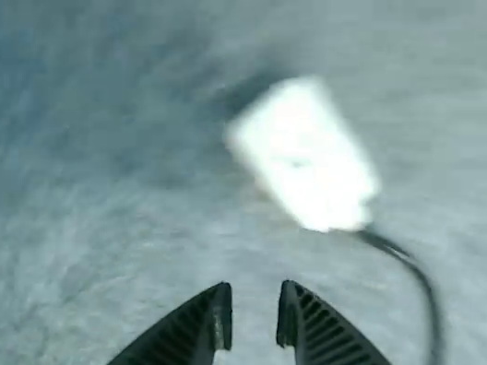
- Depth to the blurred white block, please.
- 6.4 inches
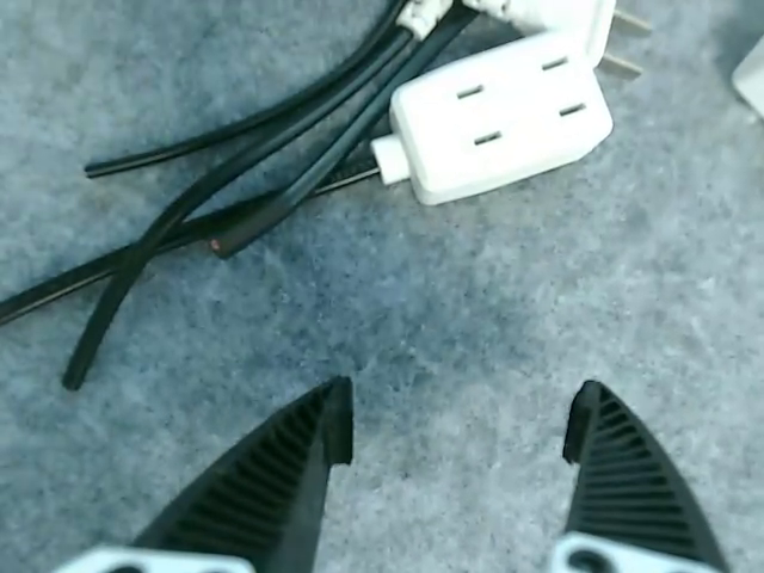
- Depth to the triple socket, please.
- 5.1 inches
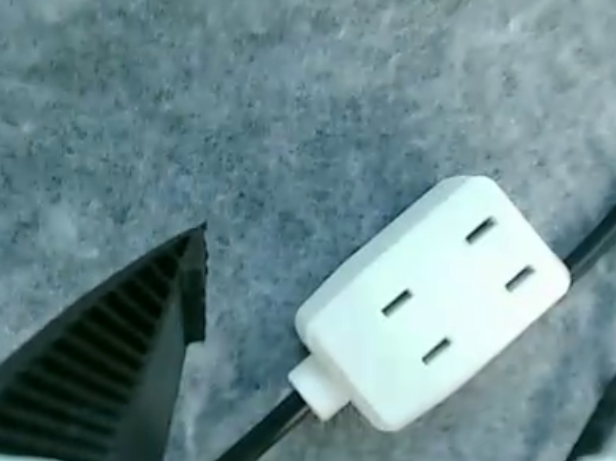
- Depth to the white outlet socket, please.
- 5.4 inches
